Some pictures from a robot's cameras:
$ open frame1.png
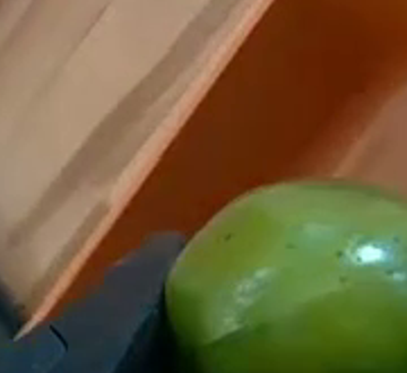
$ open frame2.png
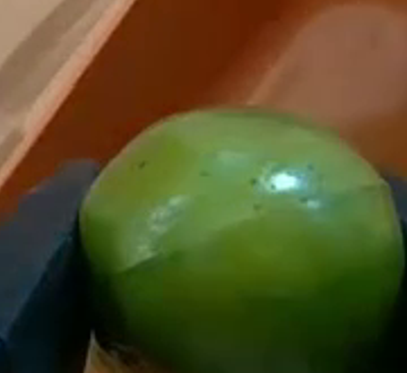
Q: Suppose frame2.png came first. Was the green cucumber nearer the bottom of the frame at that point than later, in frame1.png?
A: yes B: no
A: B: no
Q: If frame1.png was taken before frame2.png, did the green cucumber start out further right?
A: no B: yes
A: B: yes
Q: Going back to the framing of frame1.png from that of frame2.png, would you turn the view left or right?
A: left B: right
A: A: left
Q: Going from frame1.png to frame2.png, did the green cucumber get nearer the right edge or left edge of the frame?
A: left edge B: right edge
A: A: left edge
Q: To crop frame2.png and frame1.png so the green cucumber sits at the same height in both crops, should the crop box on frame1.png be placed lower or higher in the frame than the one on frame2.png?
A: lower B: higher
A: A: lower
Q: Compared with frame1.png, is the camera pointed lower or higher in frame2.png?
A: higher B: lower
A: B: lower
